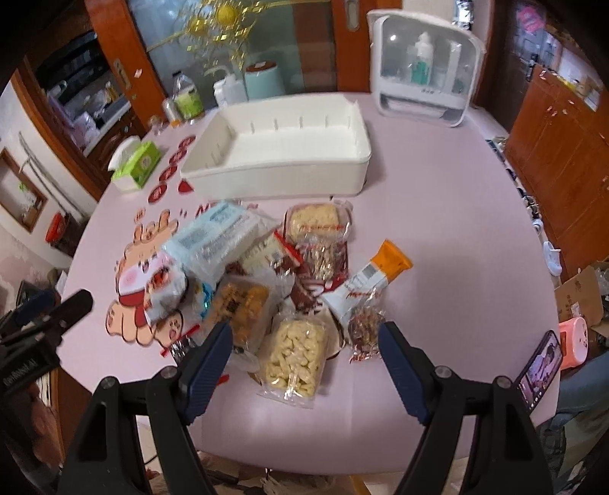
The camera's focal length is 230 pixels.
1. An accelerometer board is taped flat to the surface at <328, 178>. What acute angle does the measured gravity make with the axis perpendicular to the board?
~84°.
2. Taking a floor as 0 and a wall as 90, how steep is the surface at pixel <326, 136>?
~3°.
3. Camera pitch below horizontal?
~60°.
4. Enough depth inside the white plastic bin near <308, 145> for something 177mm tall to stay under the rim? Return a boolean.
False
